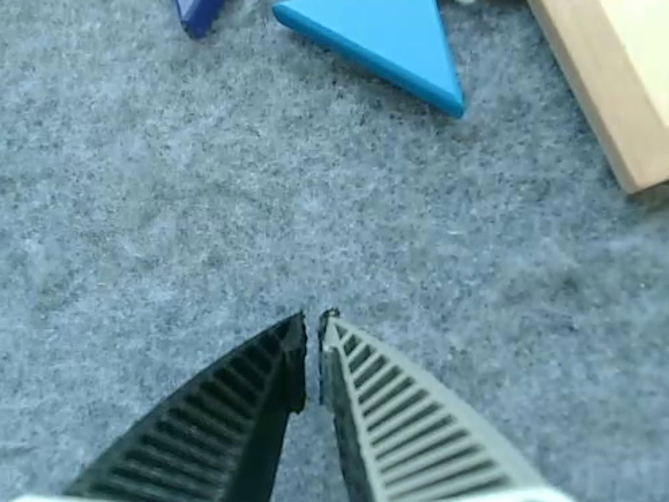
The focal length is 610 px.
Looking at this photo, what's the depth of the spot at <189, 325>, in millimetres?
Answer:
The camera is 133 millimetres from the spot at <189, 325>.
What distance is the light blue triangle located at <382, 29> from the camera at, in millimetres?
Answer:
Roughly 122 millimetres from the viewpoint.
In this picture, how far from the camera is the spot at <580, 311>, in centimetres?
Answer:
Around 12.2 centimetres.
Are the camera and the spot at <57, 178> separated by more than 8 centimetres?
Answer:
Yes
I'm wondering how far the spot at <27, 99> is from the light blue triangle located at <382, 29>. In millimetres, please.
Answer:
I get 83 millimetres.
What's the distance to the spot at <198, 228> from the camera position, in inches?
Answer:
5.3 inches.
